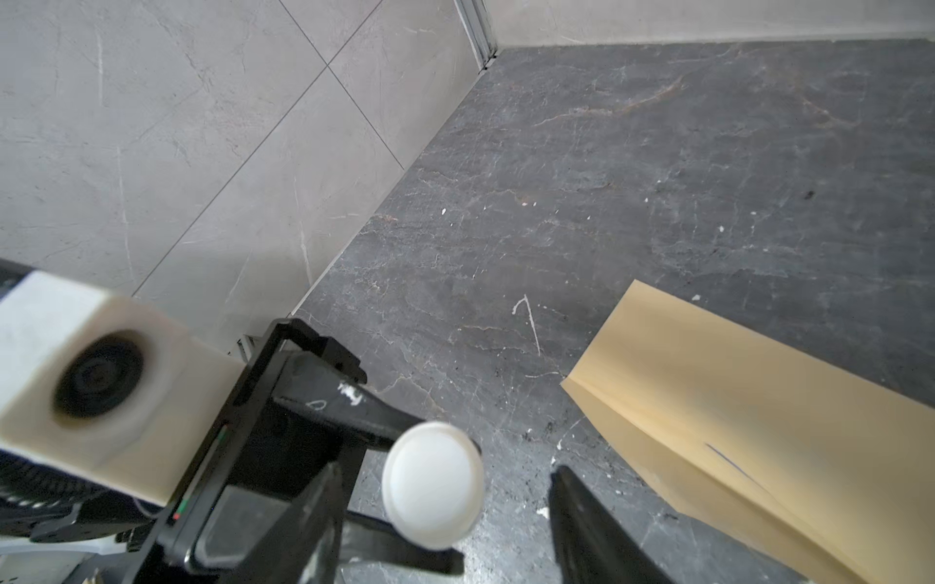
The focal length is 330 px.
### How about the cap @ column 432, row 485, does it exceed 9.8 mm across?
yes

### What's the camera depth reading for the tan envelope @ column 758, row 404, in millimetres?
about 238 mm

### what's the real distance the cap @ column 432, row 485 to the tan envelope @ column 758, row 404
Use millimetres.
about 285 mm

